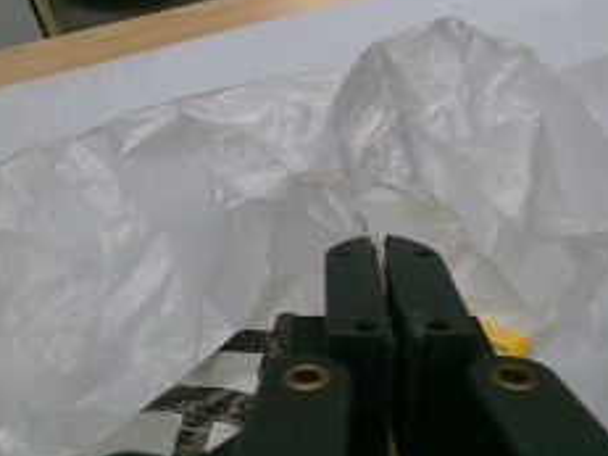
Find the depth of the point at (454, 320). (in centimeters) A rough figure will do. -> 8 cm
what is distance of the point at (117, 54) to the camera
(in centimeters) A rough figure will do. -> 43 cm
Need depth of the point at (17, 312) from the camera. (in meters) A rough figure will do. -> 0.23 m
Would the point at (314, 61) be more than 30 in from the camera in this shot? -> No
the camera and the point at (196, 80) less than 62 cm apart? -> Yes
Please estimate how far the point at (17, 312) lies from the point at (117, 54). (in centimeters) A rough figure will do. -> 26 cm
